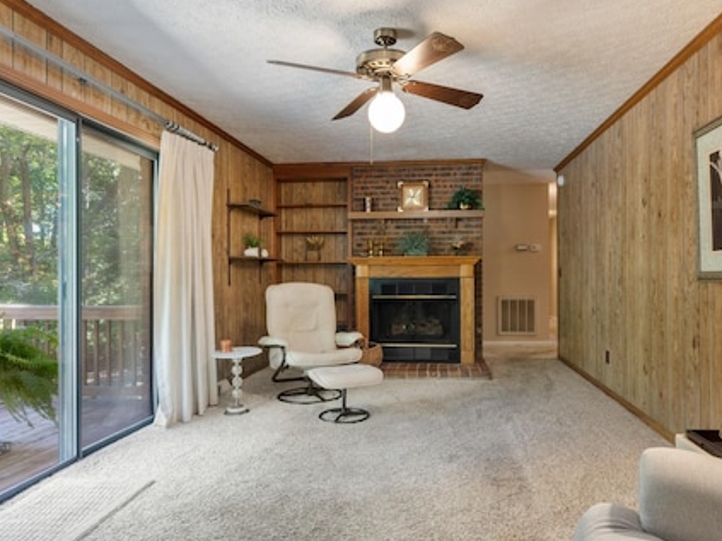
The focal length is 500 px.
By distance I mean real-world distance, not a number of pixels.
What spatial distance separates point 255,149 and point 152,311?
7.63 ft

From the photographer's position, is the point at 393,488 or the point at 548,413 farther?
the point at 548,413

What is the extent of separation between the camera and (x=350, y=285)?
20.0ft

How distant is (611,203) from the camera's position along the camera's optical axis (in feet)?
13.6

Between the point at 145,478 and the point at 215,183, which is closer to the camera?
the point at 145,478

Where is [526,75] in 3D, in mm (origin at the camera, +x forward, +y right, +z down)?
(3242, 1095, -1271)

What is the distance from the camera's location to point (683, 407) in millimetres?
2841

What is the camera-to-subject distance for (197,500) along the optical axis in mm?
2354

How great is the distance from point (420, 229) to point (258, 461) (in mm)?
3737

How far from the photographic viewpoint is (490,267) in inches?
286

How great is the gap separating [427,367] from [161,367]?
2797mm

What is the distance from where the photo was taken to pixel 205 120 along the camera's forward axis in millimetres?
4428

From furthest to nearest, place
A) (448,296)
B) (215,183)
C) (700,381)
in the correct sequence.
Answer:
(448,296) > (215,183) > (700,381)

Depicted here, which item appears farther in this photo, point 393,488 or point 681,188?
point 681,188

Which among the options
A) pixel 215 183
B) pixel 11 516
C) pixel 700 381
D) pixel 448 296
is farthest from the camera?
pixel 448 296

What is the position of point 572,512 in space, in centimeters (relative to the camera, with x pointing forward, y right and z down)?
(207, 93, 106)

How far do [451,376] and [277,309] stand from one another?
1868mm

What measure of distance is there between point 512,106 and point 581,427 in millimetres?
2442

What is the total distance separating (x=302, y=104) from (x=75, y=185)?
5.58 ft

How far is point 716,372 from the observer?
2.51m

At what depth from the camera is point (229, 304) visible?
4974mm

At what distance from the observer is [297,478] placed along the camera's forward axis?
258cm

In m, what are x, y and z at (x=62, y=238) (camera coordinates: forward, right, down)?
(2.92, -1.64, -0.17)
